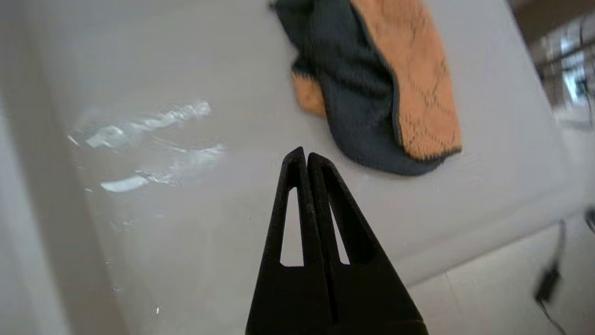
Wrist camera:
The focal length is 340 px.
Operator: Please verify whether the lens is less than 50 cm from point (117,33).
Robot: Yes.
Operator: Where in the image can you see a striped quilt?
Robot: This image doesn't seem to have a striped quilt in it.
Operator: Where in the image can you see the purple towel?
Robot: I don't see any purple towel in this image.
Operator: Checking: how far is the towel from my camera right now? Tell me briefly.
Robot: Somewhere near 24 cm.
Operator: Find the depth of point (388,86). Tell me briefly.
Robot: About 24 cm from the camera.
